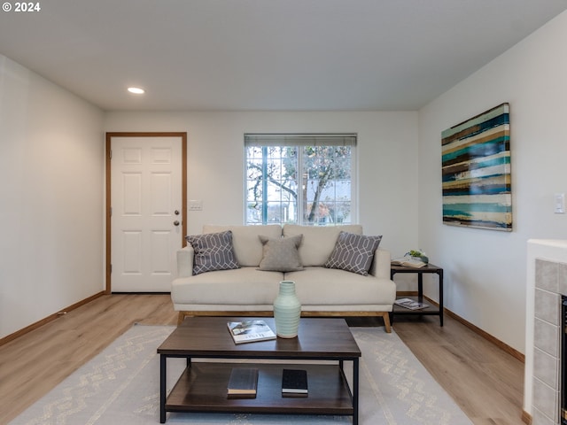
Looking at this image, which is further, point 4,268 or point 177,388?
point 4,268

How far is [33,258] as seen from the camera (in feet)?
9.59

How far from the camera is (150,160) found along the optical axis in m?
4.09

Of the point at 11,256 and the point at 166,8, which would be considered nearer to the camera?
the point at 166,8

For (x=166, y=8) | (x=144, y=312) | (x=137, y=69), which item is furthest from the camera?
(x=144, y=312)

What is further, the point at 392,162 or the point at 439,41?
the point at 392,162

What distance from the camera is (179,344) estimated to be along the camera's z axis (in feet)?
5.41

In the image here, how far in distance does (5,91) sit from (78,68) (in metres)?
0.56

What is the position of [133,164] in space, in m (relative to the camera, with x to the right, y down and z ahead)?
(-1.86, -0.60, 4.09)

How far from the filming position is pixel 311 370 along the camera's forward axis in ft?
6.31

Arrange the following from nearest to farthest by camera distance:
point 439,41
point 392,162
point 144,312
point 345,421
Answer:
point 345,421
point 439,41
point 144,312
point 392,162

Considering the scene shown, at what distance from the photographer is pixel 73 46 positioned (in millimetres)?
2430

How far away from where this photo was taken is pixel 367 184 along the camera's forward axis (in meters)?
4.08

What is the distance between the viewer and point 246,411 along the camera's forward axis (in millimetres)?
1548

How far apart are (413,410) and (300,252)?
5.97ft

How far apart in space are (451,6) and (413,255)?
2154 mm

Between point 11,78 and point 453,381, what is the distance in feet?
12.9

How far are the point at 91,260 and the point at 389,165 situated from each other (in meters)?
3.73

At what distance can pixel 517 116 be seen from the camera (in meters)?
2.40

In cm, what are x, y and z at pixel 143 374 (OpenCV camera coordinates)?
(-89, 103, 210)

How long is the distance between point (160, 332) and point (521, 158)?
3.12m

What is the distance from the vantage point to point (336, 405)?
1.58m

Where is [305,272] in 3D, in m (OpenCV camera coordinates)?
(0.20, 0.55, 3.04)
